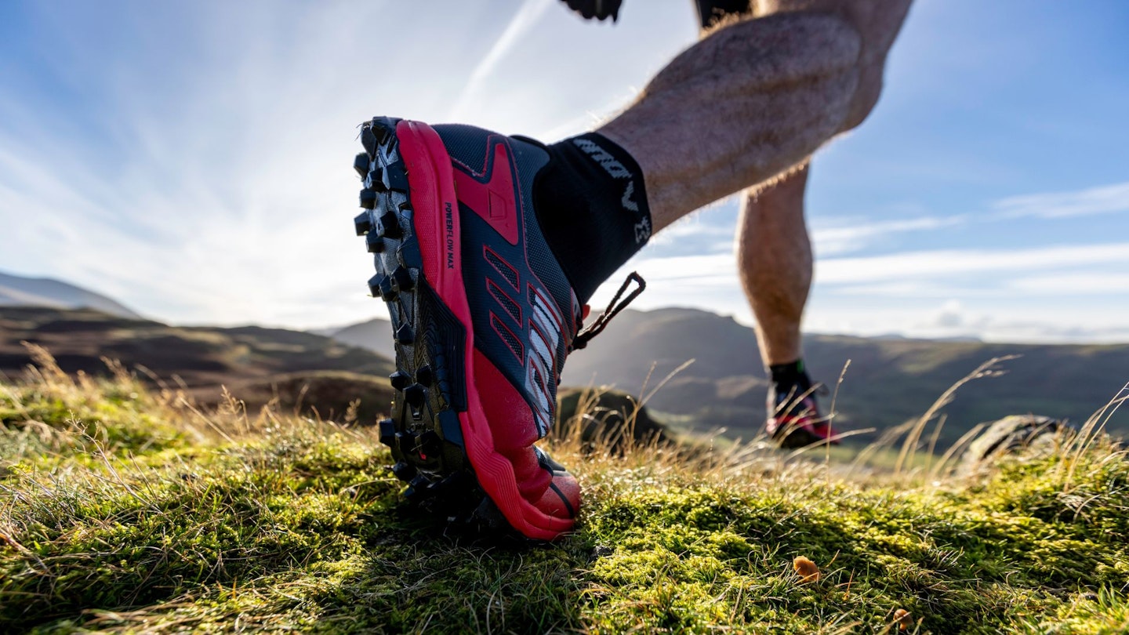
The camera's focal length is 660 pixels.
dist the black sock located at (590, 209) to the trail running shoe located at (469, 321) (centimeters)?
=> 11.8 cm
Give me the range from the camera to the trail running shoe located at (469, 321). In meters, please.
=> 0.396 m
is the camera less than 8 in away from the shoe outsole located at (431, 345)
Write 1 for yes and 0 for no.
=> 0
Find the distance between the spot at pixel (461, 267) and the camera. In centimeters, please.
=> 40.4 cm
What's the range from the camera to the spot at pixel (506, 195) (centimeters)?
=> 43.2 cm
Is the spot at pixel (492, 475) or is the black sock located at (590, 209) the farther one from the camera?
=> The black sock located at (590, 209)
